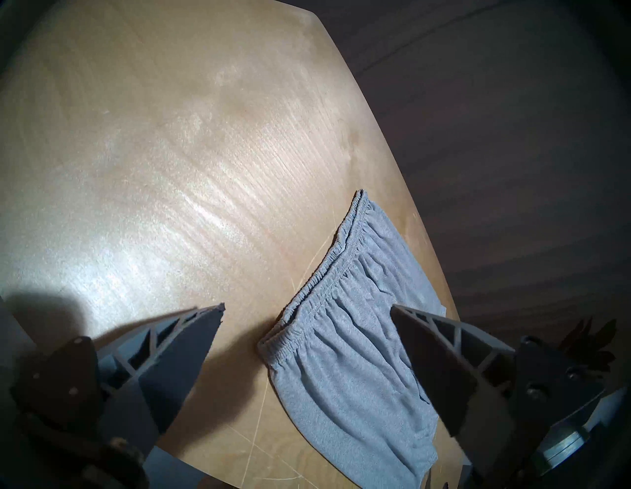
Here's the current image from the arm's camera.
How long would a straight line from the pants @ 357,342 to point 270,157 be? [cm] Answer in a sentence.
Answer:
The 3D distance between the pants @ 357,342 and point 270,157 comes to 20.0 cm.
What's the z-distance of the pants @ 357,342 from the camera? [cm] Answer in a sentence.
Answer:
From the lens, the pants @ 357,342 is about 23.8 cm away.
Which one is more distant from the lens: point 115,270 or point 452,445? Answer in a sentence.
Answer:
Given point 115,270 and point 452,445, the farther one from the lens is point 452,445.
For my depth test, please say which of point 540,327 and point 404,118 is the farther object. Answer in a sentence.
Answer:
Of point 540,327 and point 404,118, the one with the larger depth is point 540,327.
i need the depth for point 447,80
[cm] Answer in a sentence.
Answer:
From the lens, point 447,80 is about 77.6 cm away.
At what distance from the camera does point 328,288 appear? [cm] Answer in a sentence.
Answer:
The camera is separated from point 328,288 by 23.1 cm.
